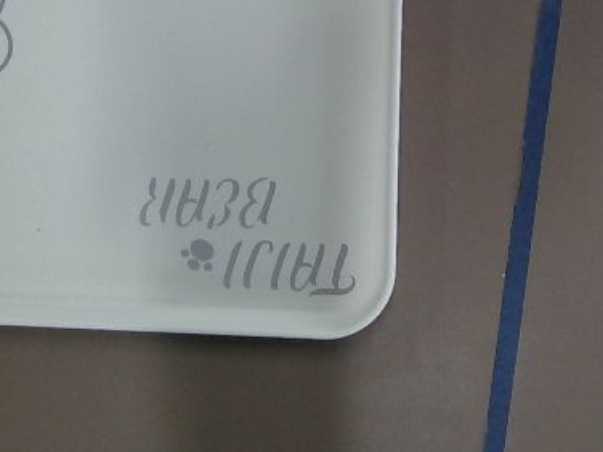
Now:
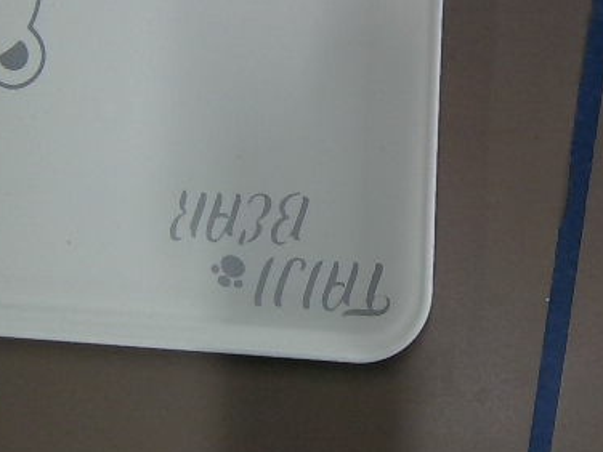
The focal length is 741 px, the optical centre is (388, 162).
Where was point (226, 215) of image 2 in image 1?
[195, 200]
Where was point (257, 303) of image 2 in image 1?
[226, 285]
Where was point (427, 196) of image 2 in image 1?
[389, 179]
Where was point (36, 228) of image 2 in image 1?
[4, 216]
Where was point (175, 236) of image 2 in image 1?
[145, 221]
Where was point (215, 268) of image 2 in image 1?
[185, 252]
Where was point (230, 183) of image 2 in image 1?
[196, 169]
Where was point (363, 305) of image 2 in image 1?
[329, 284]
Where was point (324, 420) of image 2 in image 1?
[292, 396]
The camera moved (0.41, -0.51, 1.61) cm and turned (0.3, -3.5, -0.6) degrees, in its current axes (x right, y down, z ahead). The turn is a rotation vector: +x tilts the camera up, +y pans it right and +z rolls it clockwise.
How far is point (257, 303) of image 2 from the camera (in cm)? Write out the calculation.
In image 1: (226, 285)
Lens distortion: small
Without the rotation = (226, 285) rotated by (-0.3, 3.5, 0.6) degrees = (271, 286)
Disparity in y = 286 - 303 = -17 px
Pixels from centre = 286 - 162 = 124 px
Depth = (focal length × move down - pixels from centre × move ahead) / disparity = (741 × (-0.51) - 124 × 1.61) / (-17) = (-377.91 - 199.64) / (-17) = -577.55 / (-17) = 34.0 cm
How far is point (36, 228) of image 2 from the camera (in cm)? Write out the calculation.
In image 1: (4, 216)
Lens distortion: small
Without the rotation = (4, 216) rotated by (-0.3, 3.5, 0.6) degrees = (59, 215)
Disparity in x = 59 - 36 = 23 px
Pixels from centre = 59 - 388 = -329 px
Depth = (focal length × move right - pixels from centre × move ahead) / disparity = (741 × 0.41 - (-329) × 1.61) / 23 = (303.81 - (-529.69)) / 23 = 833.5 / 23 = 36.2 cm
